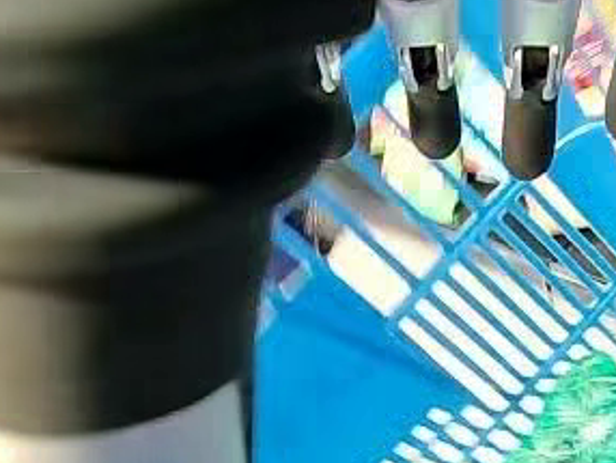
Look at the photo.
sensor-to-surface at (210,259) distance: 64 mm
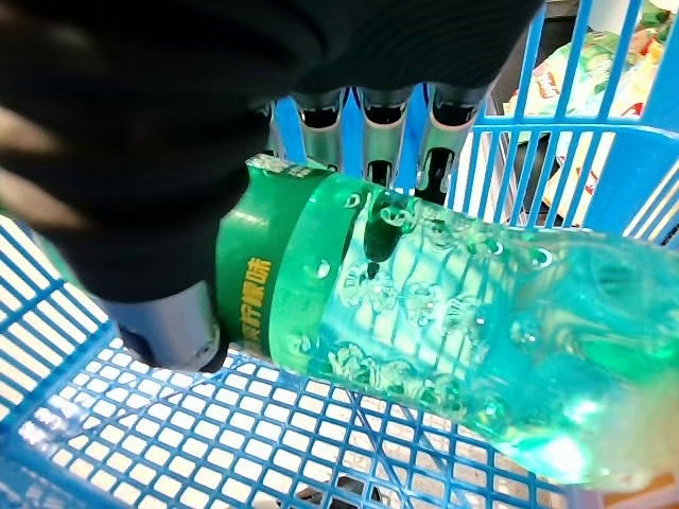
sensor-to-surface at (323,423) distance: 207 mm
